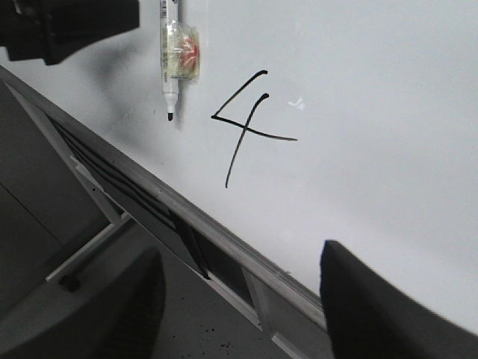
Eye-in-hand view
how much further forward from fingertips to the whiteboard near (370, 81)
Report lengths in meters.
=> 0.148 m
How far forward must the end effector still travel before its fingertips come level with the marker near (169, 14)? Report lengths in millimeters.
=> 266 mm
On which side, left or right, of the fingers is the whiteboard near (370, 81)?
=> Right
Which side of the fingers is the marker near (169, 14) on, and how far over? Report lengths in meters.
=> 0.062 m to the left
